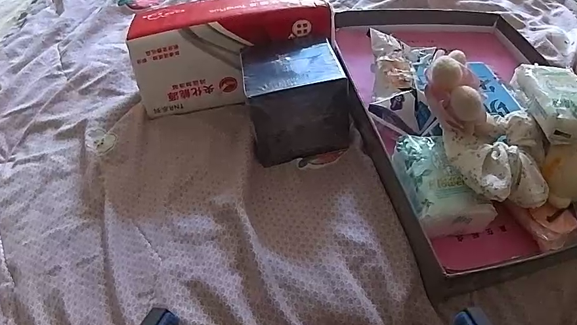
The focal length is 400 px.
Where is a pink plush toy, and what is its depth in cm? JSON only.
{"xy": [457, 96], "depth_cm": 24.4}
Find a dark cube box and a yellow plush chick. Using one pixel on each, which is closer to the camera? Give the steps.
Dark cube box: pixel (297, 102), depth ~ 28.2 cm
Yellow plush chick: pixel (575, 168), depth ~ 23.9 cm
Compare the depths: 23.9 < 28.2
Closer: yellow plush chick
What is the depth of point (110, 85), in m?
0.361
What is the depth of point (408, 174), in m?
0.269
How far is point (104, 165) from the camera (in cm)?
29.6
